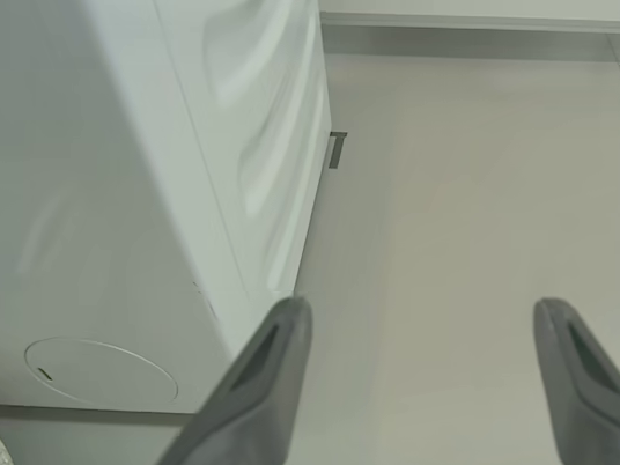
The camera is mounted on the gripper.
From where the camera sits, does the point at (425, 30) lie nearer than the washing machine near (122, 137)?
No
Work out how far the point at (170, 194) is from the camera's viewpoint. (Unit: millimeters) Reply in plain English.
Looking through the camera, the point at (170, 194) is about 328 millimeters away.
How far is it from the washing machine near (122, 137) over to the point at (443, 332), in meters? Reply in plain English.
The distance from the washing machine near (122, 137) to the point at (443, 332) is 0.385 meters.
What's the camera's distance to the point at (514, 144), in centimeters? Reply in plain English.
The camera is separated from the point at (514, 144) by 80.8 centimeters.
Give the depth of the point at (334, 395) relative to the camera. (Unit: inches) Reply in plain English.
From the viewpoint of this photo, the point at (334, 395) is 20.9 inches away.
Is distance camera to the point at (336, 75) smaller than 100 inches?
Yes
